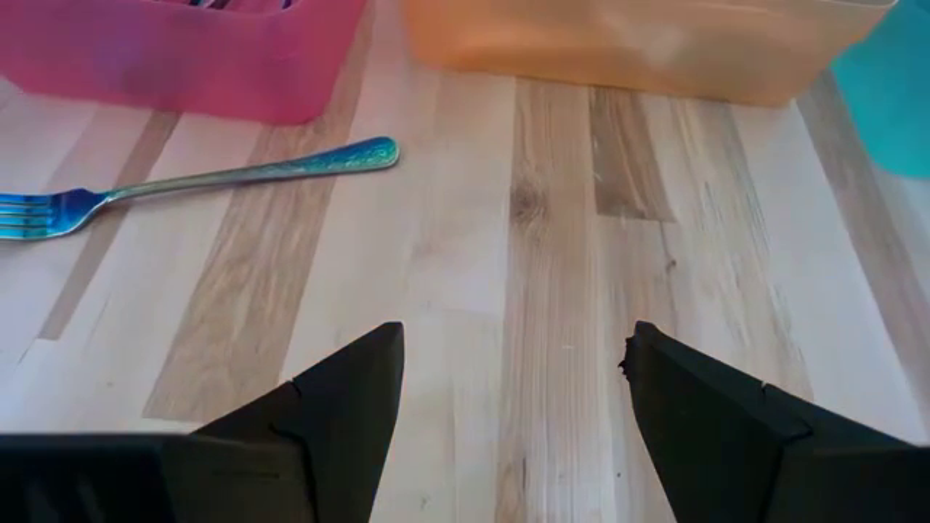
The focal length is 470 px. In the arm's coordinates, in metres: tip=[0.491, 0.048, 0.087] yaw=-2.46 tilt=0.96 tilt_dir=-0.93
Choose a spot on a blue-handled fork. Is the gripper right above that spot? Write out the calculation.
Blue-handled fork: at (205, 180)
Where the gripper would land: (485, 437)
Error right in the picture ≈ -0.134 m
Error up in the picture ≈ 0.113 m
Picture right, in the arm's axes = (cos(yaw), sin(yaw)) = (cos(-2.46), sin(-2.46)) = (-0.777, -0.630)
Picture up, in the arm's axes = (-sin(yaw), cos(yaw)) = (0.630, -0.777)
Move = error right × picture right + error up × picture up = -0.134 × (-0.777, -0.630) + 0.113 × (0.630, -0.777) = (0.175, -0.003) m
Target = tip + move = (0.491, 0.048) + (0.175, -0.003) = (0.666, 0.045) m
Distance to move = √(0.175² + (-0.003)²) = 0.175 m
Lined up (within 0.02 m)? 0.175 ≥ 0.02, so no
